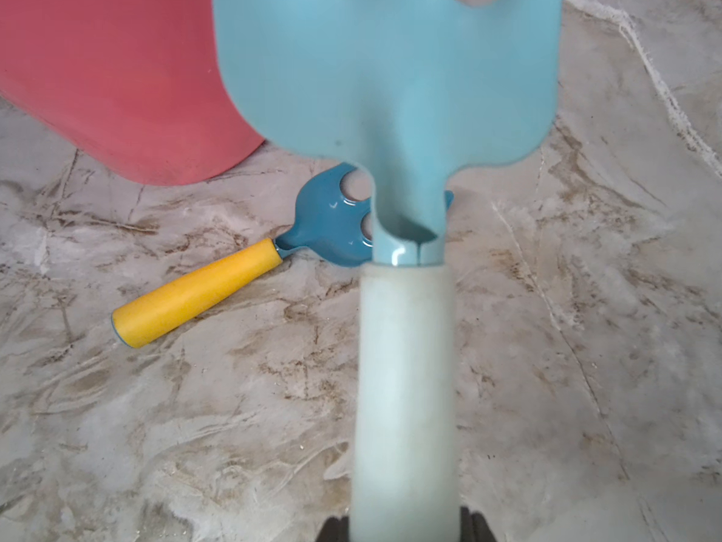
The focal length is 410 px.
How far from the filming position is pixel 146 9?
19.6cm

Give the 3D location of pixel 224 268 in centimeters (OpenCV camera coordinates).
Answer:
(-8.1, 0.0, 26.0)

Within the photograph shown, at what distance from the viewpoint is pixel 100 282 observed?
0.295 m

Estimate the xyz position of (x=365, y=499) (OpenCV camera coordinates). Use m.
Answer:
(0.001, 0.037, 0.069)

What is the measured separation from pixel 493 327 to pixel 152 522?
0.220m

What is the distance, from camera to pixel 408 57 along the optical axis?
7.4cm

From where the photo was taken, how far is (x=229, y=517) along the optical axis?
0.226 metres

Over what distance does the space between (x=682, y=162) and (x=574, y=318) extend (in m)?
0.124

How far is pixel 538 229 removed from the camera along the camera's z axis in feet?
0.820

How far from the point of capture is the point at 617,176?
0.826 ft

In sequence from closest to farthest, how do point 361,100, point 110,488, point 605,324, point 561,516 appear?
1. point 361,100
2. point 561,516
3. point 605,324
4. point 110,488

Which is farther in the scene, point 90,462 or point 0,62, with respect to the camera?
point 90,462

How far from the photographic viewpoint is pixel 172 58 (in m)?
0.221

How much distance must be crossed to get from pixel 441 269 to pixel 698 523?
0.223m

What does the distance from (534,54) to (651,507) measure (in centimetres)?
22.0

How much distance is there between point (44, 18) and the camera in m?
0.184

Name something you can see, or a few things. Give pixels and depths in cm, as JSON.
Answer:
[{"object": "light-blue rake", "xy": [386, 70], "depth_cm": 7.4}]

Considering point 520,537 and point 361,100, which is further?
point 520,537
